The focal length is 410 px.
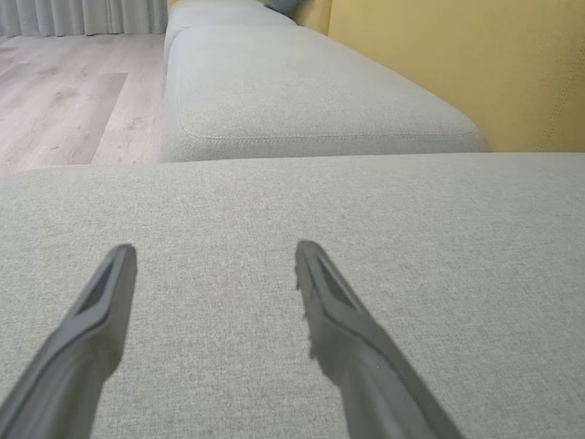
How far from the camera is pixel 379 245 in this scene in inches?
13.63

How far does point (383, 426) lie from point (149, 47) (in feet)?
10.84

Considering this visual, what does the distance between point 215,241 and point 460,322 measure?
18.2cm

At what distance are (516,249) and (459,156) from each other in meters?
0.23

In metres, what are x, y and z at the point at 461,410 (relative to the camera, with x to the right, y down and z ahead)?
(0.091, 0.104, 0.238)

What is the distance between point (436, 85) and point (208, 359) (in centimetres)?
89.1

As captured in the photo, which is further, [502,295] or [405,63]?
[405,63]

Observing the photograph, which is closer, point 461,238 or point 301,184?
point 461,238

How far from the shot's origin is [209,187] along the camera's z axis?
0.41 metres

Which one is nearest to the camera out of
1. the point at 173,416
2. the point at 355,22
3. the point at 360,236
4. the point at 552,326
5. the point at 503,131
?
the point at 173,416

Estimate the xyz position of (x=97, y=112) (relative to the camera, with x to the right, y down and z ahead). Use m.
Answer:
(-0.832, -0.465, 1.632)

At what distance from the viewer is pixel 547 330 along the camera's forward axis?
0.29m

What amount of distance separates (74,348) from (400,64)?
3.798ft

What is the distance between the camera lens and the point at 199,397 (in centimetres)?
21.9

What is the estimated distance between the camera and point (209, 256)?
12.37 inches

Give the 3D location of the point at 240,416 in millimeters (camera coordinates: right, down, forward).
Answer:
(-27, 105, 215)

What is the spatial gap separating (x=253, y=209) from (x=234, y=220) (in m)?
0.03

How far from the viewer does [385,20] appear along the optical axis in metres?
1.18

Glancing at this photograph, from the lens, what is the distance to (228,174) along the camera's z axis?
45.1 cm

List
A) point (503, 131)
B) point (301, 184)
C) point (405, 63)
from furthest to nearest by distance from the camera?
1. point (405, 63)
2. point (503, 131)
3. point (301, 184)

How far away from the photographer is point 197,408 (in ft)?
0.70

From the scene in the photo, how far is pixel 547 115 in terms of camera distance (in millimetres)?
727
